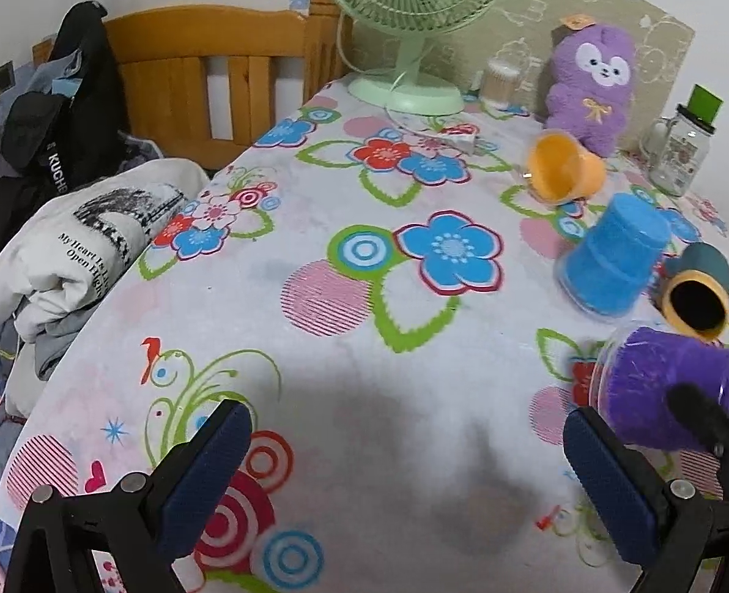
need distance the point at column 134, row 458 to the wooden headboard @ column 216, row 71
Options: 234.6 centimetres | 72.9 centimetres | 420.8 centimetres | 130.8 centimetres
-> 72.9 centimetres
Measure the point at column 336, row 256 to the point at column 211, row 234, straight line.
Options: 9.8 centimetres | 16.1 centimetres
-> 9.8 centimetres
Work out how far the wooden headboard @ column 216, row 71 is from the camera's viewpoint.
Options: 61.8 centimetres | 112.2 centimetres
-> 61.8 centimetres
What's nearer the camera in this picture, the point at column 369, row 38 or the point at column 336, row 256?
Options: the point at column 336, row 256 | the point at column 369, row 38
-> the point at column 336, row 256
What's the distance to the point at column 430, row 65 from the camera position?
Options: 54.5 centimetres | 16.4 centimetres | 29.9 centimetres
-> 54.5 centimetres
